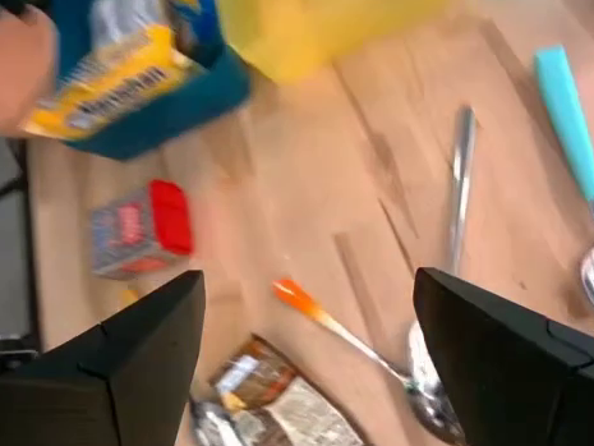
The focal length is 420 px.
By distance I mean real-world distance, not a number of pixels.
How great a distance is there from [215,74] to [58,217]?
25.5 centimetres

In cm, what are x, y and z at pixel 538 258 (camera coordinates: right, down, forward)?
(15.5, 2.3, 27.2)

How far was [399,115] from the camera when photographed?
1.085ft

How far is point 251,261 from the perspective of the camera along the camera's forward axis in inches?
13.68

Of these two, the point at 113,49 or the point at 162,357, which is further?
the point at 113,49

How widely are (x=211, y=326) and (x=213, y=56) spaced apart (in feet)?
0.86

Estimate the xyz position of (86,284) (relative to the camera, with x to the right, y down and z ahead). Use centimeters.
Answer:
(-21.3, 6.2, 41.0)

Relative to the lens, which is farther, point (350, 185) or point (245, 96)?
point (245, 96)

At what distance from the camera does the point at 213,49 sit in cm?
40.7

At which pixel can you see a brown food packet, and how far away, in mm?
(275, 403), 294 mm

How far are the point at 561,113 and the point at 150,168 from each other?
1.155 ft

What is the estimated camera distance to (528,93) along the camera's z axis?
299 millimetres

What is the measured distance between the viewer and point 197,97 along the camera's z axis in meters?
0.36

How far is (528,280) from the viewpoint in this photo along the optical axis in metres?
0.27

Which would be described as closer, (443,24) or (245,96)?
(443,24)

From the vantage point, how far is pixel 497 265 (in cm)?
28.0

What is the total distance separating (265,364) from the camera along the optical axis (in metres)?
0.30

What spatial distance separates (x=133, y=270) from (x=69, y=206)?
150 millimetres
